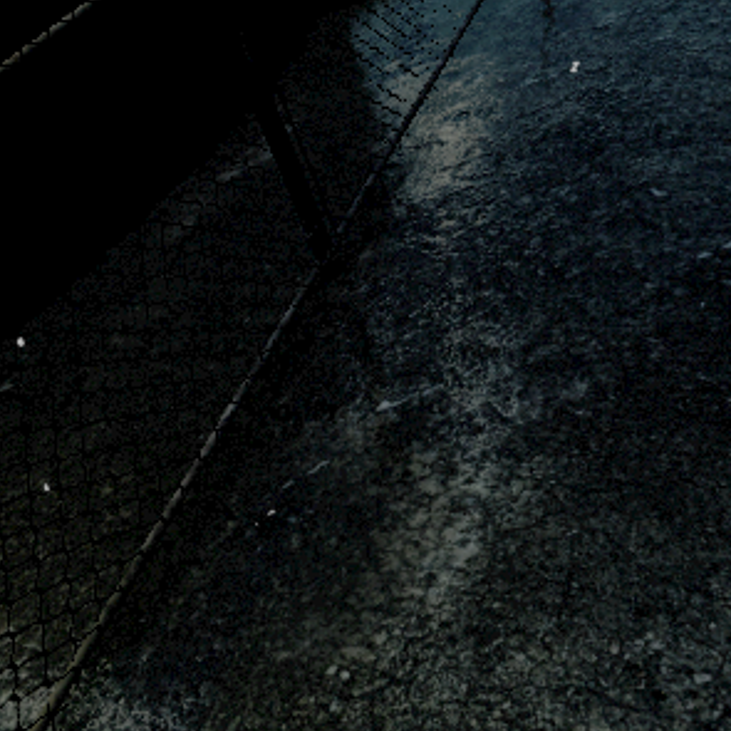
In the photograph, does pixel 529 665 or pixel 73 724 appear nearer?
pixel 529 665

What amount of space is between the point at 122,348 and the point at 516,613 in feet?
8.49

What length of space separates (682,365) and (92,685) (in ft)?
6.76

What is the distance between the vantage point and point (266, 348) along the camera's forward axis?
3222 mm

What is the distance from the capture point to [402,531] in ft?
7.79

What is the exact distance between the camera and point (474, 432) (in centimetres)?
262

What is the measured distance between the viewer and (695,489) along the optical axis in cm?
227

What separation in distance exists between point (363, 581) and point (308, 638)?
0.23m

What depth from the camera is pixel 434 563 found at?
2.24m

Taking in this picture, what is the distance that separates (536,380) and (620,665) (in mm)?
1042

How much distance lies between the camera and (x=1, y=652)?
2482 mm

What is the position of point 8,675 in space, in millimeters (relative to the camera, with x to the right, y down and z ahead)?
(-1179, 1025, 2391)

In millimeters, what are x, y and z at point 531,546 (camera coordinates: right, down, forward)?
(428, 496, 2195)

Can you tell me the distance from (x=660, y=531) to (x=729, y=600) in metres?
0.23

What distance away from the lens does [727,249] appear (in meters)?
3.05

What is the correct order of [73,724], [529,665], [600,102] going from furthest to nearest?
[600,102] > [73,724] > [529,665]

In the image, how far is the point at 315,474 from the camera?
270cm

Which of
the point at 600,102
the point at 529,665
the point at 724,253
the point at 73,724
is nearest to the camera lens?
the point at 529,665

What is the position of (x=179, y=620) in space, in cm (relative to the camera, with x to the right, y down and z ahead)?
(-59, 80, 236)

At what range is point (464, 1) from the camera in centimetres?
633

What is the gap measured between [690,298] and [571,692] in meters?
1.52

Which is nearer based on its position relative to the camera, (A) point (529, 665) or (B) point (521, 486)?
(A) point (529, 665)
